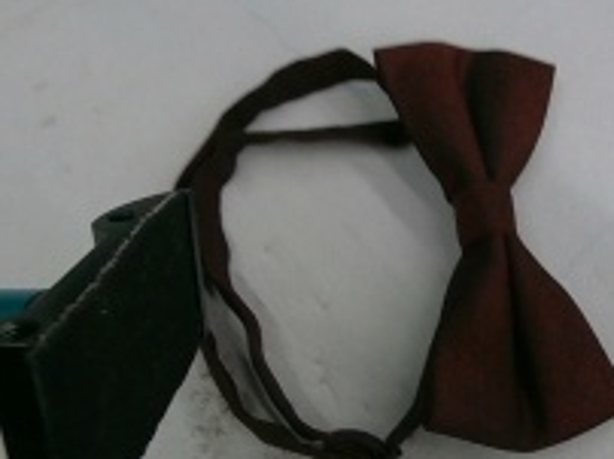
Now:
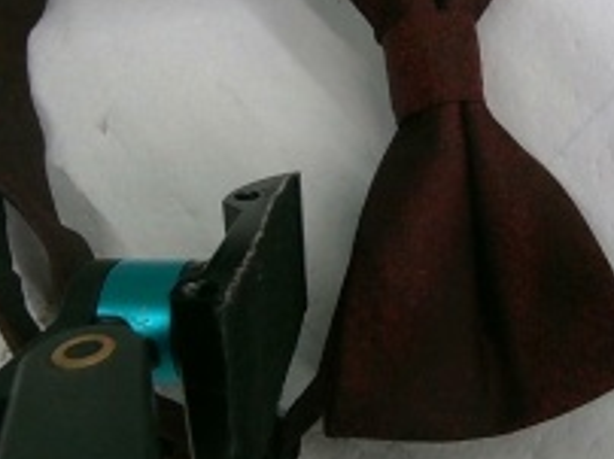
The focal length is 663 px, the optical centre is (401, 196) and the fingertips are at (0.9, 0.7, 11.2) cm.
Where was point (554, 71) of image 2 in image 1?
[559, 222]
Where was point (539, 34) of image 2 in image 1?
[549, 200]
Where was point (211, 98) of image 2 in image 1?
[338, 234]
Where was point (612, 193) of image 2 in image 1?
[598, 298]
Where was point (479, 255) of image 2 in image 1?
[517, 326]
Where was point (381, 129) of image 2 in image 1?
[449, 256]
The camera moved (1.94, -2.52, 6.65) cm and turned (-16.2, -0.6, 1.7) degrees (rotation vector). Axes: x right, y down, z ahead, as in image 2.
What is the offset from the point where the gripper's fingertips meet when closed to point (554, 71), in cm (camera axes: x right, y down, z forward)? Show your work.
Same point in image 1: (559, 222)
Lens distortion: small
With the camera's turn undone = (559, 222) rotated by (16.2, 0.6, -1.7) degrees = (569, 26)
Shift in y = 26 - 71 = -45 px
Pixels from centre = 26 - 196 = -170 px
Depth = (focal length * move down - pixels from centre * move ahead) / shift = (663 * (-2.52) - (-170) * 6.65) / (-45) = (-1670.76 - (-1130.5)) / (-45) = -540.26 / (-45) = 12.0 cm
Right of the camera = (x - centre x) * depth / focal length = (554 - 401) * 12.0 / 663 = 2.8 cm
Down from the camera = (y - centre y) * depth / focal length = (71 - 196) * 12.0 / 663 = -2.3 cm
Offset = (right, down, depth) - fingertips = (2.8, -2.3, 12.0) - (0.9, 0.7, 11.2) = (1.9, -3.0, 0.8) cm
Would closing now pinch that exact spot? no
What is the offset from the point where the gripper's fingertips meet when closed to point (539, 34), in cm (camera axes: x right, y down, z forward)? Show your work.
Same point in image 1: (549, 200)
Lens distortion: small
With the camera's turn undone = (549, 200) rotated by (16.2, 0.6, -1.7) degrees = (560, 3)
Shift in y = 3 - 34 = -31 px
Pixels from centre = 3 - 196 = -193 px
Depth = (focal length * move down - pixels from centre * move ahead) / shift = (663 * (-2.52) - (-193) * 6.65) / (-31) = (-1670.76 - (-1283.45)) / (-31) = -387.31 / (-31) = 12.5 cm
Right of the camera = (x - centre x) * depth / focal length = (539 - 401) * 12.5 / 663 = 2.6 cm
Down from the camera = (y - centre y) * depth / focal length = (34 - 196) * 12.5 / 663 = -3.1 cm
Offset = (right, down, depth) - fingertips = (2.6, -3.1, 12.5) - (0.9, 0.7, 11.2) = (1.7, -3.8, 1.3) cm
Would closing now pinch that exact spot? no
